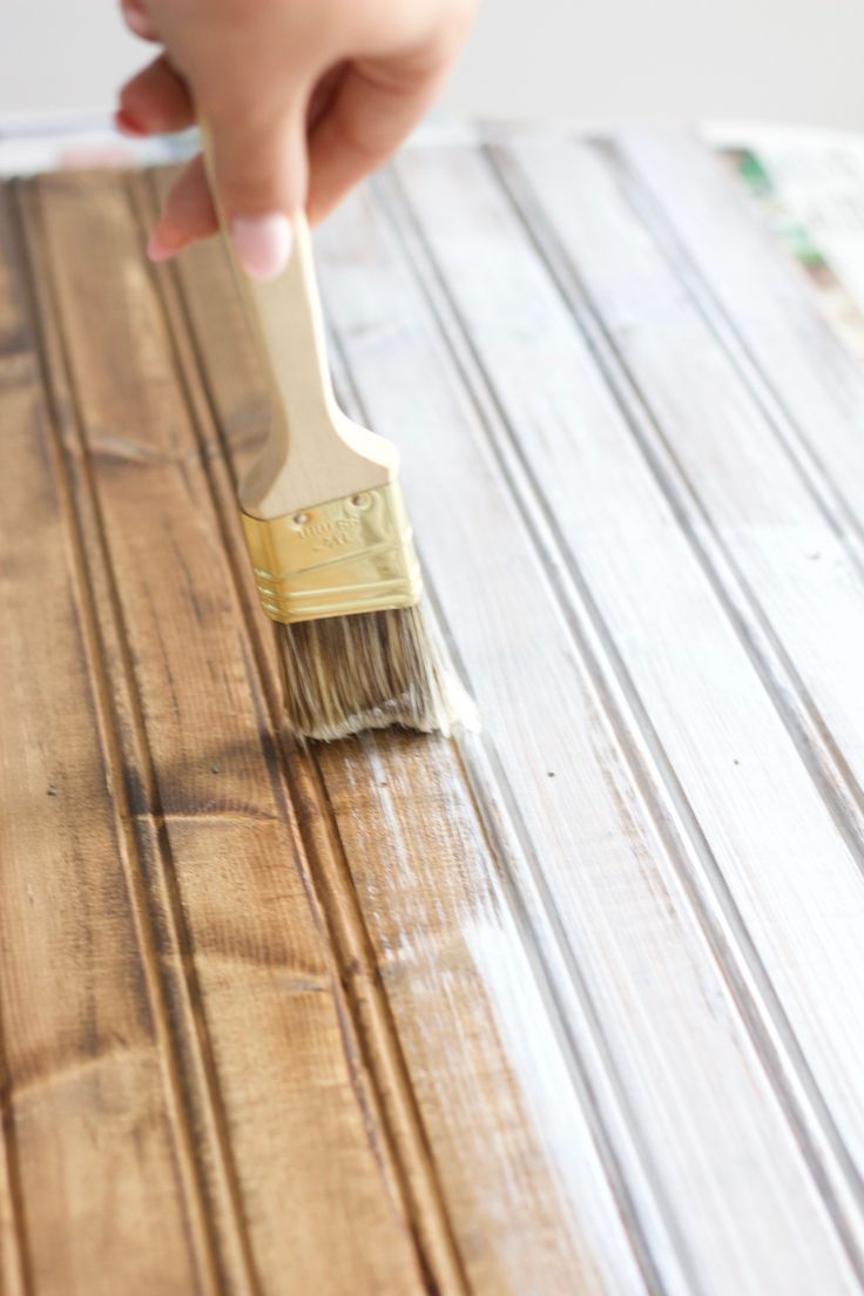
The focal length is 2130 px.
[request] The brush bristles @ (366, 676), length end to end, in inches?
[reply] 2 inches
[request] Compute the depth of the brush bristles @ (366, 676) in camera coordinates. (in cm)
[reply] 65 centimeters
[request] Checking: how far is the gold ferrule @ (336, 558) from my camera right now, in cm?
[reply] 62 centimeters
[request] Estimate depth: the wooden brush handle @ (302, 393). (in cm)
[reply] 59 centimeters
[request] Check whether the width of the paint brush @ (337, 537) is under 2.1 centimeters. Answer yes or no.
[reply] no
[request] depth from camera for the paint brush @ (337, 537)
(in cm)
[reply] 62 centimeters
